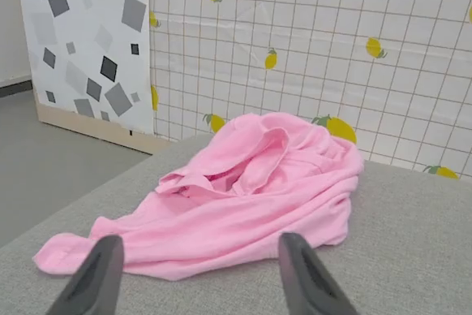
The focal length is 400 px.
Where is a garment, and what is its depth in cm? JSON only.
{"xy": [229, 200], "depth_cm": 31.7}
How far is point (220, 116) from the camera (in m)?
1.113
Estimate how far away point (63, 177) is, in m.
1.218
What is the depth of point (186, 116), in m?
1.172
